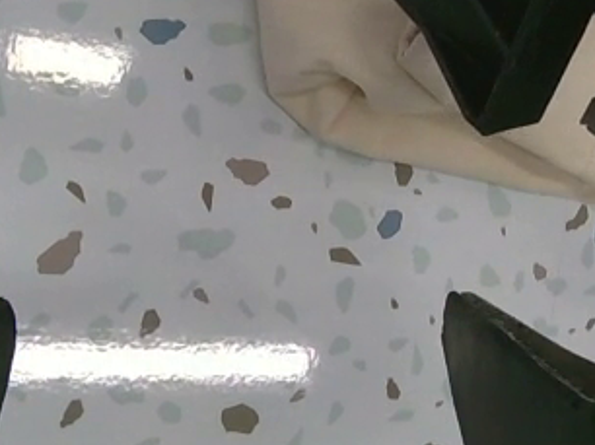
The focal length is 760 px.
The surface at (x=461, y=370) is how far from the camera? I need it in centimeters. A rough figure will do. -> 14 cm
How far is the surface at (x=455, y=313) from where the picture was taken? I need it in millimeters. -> 144 mm
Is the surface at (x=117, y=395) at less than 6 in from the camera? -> no
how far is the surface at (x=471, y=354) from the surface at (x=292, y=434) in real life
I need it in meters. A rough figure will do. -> 0.25 m
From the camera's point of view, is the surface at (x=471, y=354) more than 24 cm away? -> no
